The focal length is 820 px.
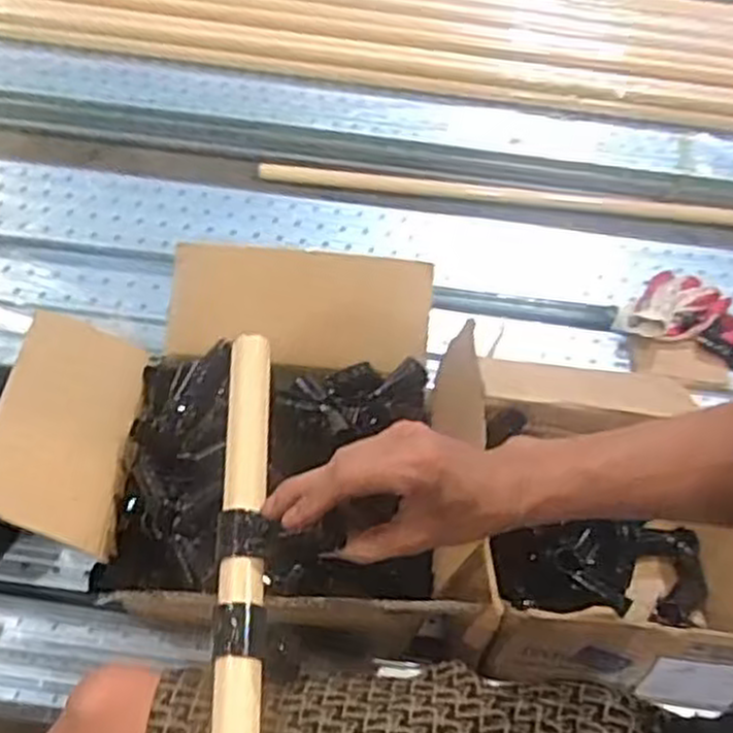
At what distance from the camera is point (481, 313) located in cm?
126.4

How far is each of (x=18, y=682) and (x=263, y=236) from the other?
0.752m

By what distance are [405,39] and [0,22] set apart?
2.356ft

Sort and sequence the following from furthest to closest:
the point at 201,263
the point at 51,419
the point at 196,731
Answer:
the point at 201,263 > the point at 51,419 > the point at 196,731

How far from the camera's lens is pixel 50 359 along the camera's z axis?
837 mm

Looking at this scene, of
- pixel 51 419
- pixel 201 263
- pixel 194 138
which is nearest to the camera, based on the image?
pixel 51 419

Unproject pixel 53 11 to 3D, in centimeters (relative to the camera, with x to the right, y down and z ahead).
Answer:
(-56.2, -61.9, 147.5)

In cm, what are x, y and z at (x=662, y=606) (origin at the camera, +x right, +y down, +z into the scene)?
(32.1, 27.0, 92.0)

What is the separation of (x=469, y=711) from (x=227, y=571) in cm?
16.5

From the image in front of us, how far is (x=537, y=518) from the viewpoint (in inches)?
19.68

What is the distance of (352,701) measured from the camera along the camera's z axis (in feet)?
1.570

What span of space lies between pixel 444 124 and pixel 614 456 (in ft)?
3.631

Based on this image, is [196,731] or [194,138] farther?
[194,138]

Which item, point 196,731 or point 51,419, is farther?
point 51,419

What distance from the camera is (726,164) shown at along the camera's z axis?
1.578 m

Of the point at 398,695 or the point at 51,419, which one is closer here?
the point at 398,695

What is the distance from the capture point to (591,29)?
1704mm

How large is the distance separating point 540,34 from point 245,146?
23.34 inches

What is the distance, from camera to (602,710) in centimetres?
46.2

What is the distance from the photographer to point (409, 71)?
5.070ft

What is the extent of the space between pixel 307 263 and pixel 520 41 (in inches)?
34.24

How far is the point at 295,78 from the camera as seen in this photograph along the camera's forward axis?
60.00 inches

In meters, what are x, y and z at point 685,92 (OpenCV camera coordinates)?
(0.561, -0.481, 1.618)
